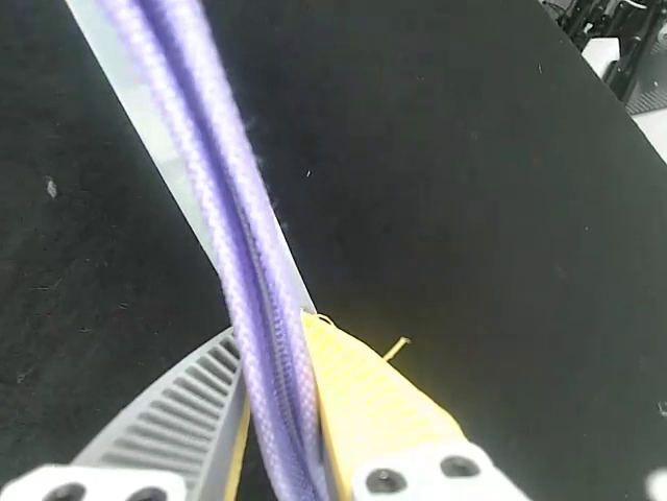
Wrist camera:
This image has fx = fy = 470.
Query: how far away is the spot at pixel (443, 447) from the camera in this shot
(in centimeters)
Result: 7.9 centimeters
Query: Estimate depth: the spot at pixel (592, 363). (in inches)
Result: 15.9 inches
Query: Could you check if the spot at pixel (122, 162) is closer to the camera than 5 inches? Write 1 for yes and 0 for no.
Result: 0
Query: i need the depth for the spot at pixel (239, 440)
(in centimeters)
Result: 10.3 centimeters
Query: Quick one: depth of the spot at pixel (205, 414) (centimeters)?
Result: 9.3 centimeters
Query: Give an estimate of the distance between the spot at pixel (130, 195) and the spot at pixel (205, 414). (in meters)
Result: 0.217 meters
